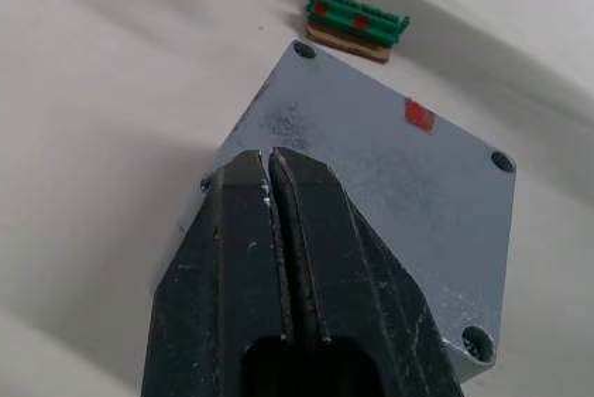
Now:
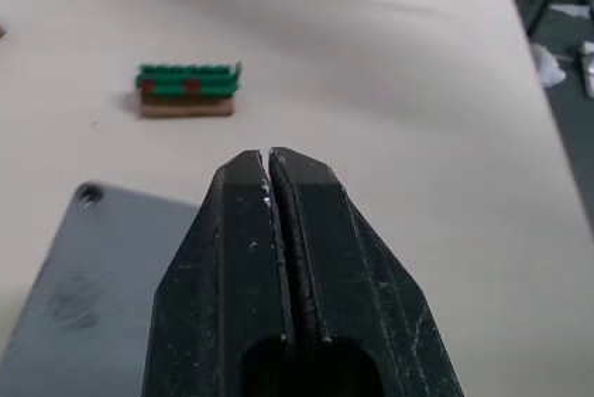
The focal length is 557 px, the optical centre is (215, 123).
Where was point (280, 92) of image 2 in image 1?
[432, 59]
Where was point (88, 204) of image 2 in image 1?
[301, 57]
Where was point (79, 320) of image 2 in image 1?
[292, 139]
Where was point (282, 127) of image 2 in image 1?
[431, 89]
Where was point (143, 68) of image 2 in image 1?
out of view
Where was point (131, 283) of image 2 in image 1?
[339, 128]
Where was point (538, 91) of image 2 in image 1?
out of view
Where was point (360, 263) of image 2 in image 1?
on the gripper
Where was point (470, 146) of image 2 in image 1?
out of view
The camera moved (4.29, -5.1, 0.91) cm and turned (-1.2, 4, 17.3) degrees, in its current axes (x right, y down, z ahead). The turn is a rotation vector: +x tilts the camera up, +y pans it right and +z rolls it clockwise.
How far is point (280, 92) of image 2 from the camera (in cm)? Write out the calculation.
Same point in image 1: (432, 59)
Lens distortion: small
Without the rotation = (432, 59) rotated by (1.2, -4, -17.3) degrees = (360, -6)
Shift in y = -6 - 92 = -98 px
Pixels from centre = -6 - 123 = -129 px
Depth = (focal length * move down - pixels from centre * move ahead) / shift = (557 * (-5.1) - (-129) * 0.91) / (-98) = (-2840.7 - (-117.39)) / (-98) = -2723.31 / (-98) = 27.8 cm
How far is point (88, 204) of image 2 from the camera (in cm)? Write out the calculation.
Same point in image 1: (301, 57)
Lens distortion: small
Without the rotation = (301, 57) rotated by (1.2, -4, -17.3) degrees = (237, 29)
Shift in y = 29 - 204 = -175 px
Pixels from centre = 29 - 123 = -94 px
Depth = (focal length * move down - pixels from centre * move ahead) / shift = (557 * (-5.1) - (-94) * 0.91) / (-175) = (-2840.7 - (-85.54)) / (-175) = -2755.16 / (-175) = 15.7 cm
